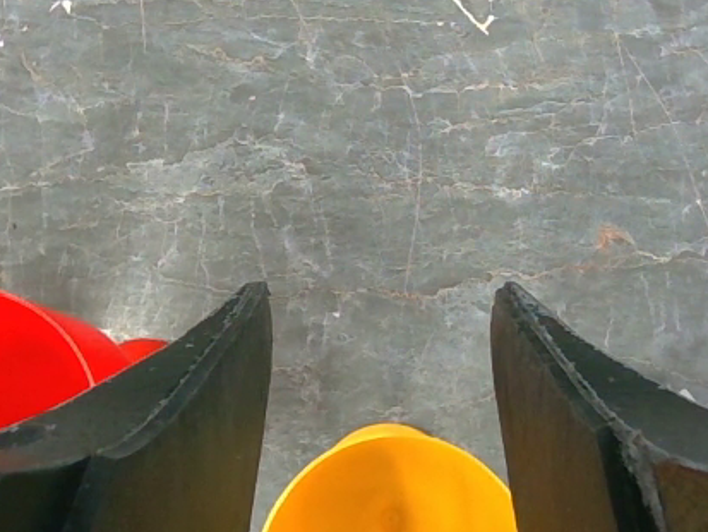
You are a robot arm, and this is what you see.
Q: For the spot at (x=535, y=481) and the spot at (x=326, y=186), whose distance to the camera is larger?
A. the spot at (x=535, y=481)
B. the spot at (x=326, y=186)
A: B
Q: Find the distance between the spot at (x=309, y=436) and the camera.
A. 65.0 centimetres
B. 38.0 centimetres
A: B
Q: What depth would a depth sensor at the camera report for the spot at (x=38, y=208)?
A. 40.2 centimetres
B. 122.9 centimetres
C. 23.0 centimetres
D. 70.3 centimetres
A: A
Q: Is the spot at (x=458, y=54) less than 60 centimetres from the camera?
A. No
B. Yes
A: B
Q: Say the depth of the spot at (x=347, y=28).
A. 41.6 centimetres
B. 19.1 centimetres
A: A
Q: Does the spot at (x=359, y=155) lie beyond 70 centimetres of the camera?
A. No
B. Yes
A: A
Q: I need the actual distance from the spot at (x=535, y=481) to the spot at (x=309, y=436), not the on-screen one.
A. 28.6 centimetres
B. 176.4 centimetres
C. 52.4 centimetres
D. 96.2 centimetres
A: A
